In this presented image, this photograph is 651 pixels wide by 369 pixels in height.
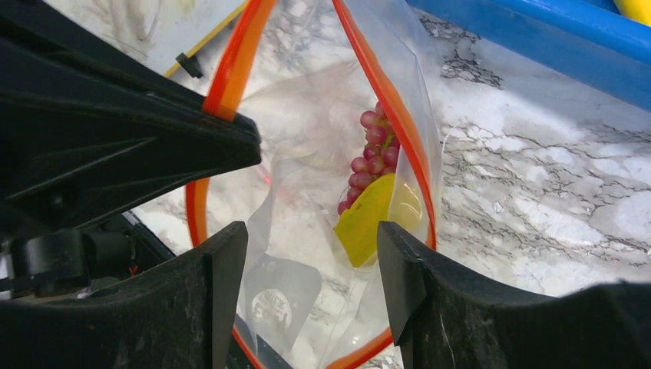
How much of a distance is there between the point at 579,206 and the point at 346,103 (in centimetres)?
24.9

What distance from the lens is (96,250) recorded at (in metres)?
0.412

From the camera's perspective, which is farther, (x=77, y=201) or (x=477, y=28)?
(x=477, y=28)

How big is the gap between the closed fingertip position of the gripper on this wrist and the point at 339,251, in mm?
229

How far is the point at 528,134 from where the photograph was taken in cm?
31.4

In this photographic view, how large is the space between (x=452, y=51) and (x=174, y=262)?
0.342m

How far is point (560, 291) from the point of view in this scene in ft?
0.975

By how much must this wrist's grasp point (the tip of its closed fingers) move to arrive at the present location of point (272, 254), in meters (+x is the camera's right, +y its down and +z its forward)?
(-0.059, 0.063, 0.250)

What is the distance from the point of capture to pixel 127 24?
40.7cm

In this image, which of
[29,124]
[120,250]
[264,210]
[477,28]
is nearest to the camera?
[29,124]

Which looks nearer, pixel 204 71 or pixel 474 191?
pixel 474 191

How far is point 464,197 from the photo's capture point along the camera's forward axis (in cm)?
33.0

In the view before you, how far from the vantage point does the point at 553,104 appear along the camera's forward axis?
30.8 centimetres

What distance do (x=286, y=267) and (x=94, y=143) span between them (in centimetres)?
30.9

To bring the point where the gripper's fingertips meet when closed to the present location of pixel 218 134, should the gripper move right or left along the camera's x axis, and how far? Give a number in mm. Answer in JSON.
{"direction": "left", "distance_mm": 31}

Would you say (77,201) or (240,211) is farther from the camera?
(240,211)

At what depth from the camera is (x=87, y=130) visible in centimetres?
9.8

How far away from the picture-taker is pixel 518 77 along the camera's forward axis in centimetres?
32.0

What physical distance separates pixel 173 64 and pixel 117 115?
0.393 metres

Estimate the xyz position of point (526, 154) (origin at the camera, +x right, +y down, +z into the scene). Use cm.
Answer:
(18.8, -3.0, 31.4)

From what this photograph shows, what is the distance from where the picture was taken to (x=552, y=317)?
42 mm

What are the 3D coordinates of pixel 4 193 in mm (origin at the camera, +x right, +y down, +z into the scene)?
(-98, 2, 100)

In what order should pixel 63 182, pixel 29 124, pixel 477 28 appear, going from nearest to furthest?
1. pixel 29 124
2. pixel 63 182
3. pixel 477 28

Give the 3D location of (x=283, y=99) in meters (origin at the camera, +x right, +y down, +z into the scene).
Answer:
(-0.054, -0.107, 0.408)

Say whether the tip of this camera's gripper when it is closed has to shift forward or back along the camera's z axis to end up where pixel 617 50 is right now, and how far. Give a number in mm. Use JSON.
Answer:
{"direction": "forward", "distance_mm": 47}

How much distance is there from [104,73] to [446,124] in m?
0.308

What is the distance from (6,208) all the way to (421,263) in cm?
12.8
